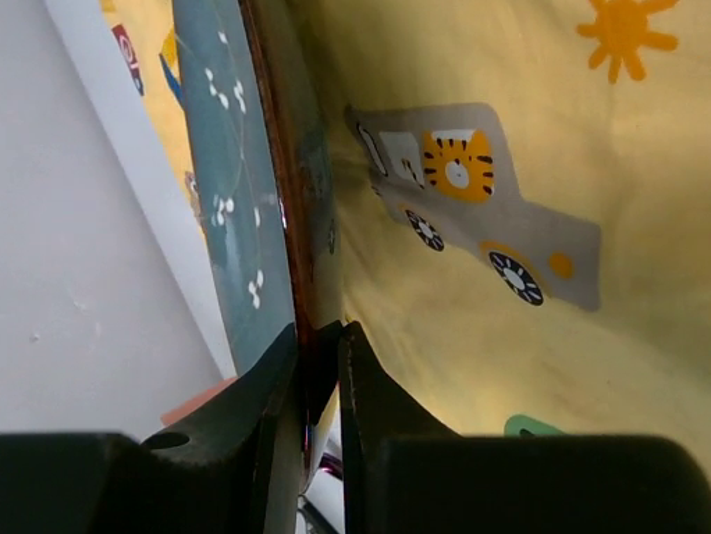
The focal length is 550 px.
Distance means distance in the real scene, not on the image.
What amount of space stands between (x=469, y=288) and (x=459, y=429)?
85mm

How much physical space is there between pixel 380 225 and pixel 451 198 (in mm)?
52

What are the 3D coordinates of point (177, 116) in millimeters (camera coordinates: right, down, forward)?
(-122, -104, 373)

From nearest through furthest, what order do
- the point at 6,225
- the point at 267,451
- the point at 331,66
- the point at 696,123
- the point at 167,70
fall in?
the point at 267,451
the point at 696,123
the point at 331,66
the point at 167,70
the point at 6,225

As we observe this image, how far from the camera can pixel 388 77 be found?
0.530ft

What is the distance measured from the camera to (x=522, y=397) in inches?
7.46

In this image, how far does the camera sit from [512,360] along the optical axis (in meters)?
0.183

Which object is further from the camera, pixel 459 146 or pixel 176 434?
pixel 459 146

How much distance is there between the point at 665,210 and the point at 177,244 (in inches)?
21.91

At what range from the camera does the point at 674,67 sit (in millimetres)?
98

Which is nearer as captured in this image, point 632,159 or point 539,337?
point 632,159

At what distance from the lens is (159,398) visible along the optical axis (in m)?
0.746

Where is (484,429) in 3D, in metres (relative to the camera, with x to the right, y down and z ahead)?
(0.052, 0.065, 0.223)

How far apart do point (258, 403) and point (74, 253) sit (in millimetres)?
646

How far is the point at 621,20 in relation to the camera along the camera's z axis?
0.101m

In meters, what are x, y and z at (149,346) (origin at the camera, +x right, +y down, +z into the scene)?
(-0.273, 0.106, 0.722)

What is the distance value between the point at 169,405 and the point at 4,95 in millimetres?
434

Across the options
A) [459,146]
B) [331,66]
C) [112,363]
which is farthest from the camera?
[112,363]

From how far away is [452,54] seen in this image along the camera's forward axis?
0.139m

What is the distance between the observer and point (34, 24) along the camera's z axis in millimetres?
573

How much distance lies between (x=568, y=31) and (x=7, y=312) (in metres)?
0.688

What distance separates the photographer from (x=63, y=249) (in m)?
0.640

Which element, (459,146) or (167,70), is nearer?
(459,146)
